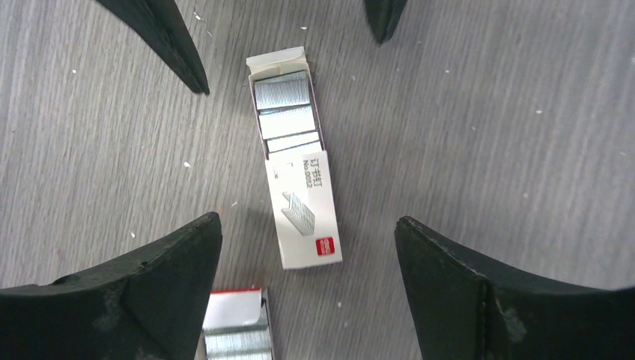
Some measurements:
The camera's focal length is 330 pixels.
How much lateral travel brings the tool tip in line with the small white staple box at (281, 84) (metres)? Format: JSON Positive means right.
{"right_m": -0.013}
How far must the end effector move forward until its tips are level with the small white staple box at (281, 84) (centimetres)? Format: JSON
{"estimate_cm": 5.6}
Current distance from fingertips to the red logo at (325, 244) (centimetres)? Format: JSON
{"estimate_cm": 1.5}
